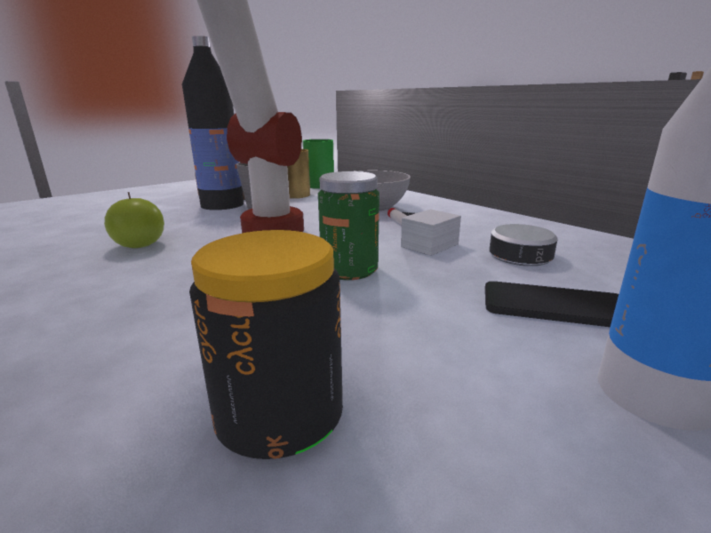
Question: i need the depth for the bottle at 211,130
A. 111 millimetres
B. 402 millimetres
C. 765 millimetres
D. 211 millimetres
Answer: C

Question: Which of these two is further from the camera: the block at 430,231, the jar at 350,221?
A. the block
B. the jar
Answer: A

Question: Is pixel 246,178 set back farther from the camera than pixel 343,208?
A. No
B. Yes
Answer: B

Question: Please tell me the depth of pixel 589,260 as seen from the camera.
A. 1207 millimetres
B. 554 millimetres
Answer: B

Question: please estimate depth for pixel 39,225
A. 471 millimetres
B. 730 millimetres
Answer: B

